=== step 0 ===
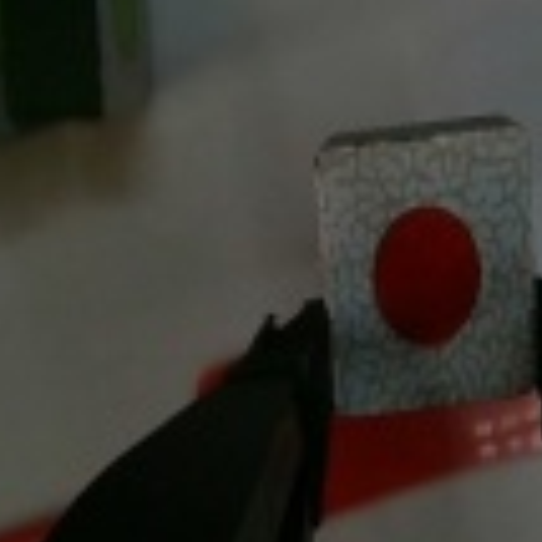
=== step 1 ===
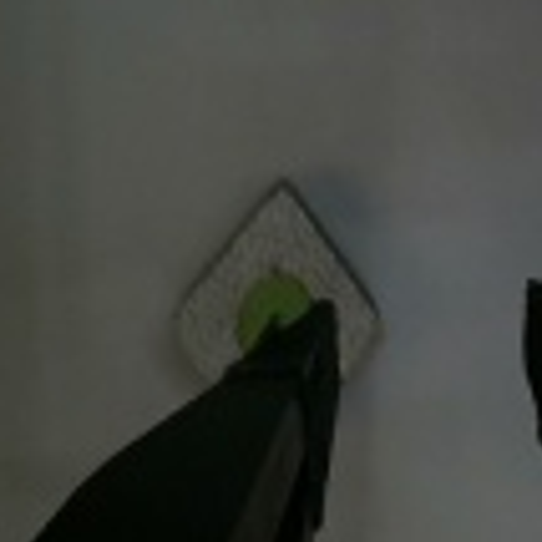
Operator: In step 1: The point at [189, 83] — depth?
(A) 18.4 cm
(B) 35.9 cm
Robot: A
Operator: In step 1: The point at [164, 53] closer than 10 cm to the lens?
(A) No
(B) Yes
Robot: A
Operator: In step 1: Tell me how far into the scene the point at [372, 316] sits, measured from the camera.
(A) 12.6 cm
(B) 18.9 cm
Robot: B
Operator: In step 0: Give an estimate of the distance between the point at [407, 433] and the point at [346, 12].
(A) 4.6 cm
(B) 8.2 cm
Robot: B
